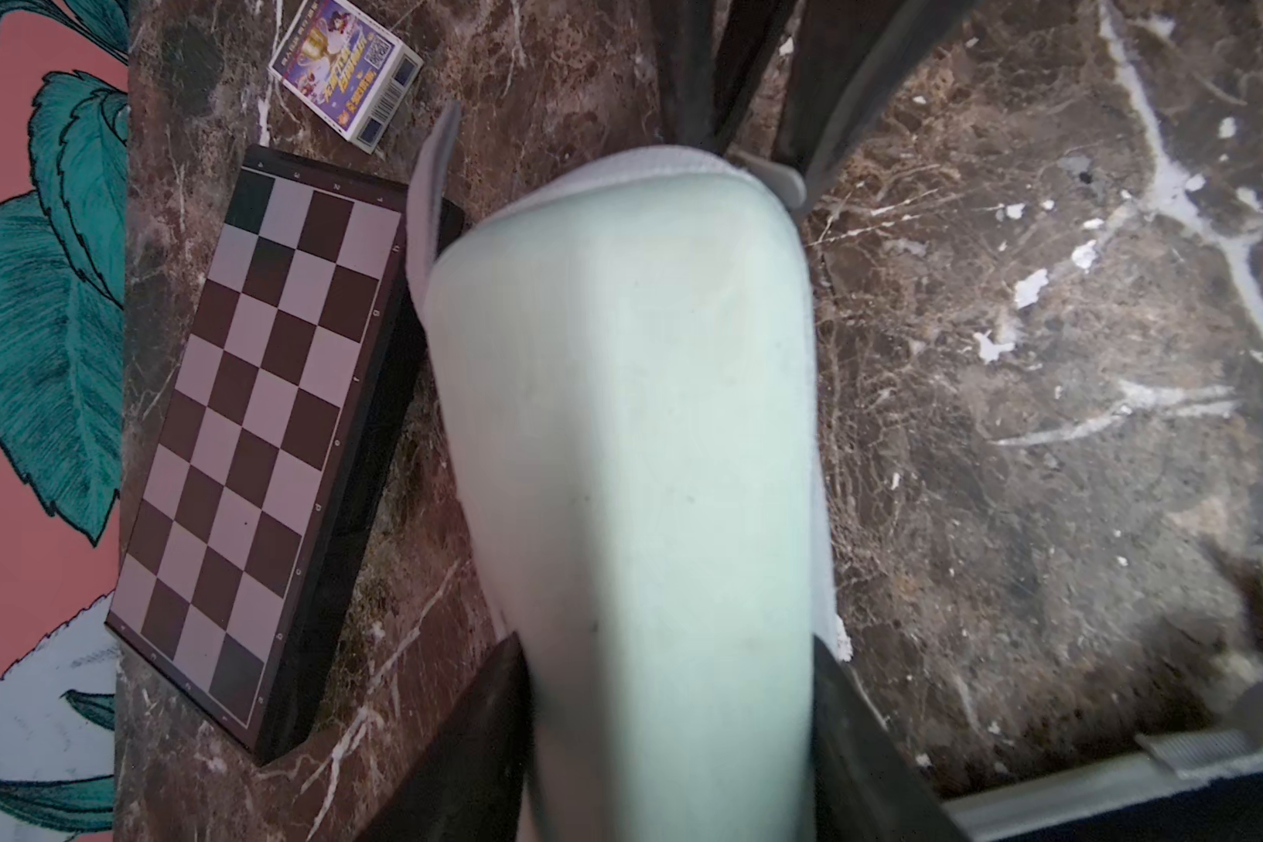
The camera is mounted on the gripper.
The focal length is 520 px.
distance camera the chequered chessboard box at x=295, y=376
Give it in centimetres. Roughly 27.7 cm.
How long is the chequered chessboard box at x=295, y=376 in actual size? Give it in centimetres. I'd guess 27.9 cm.
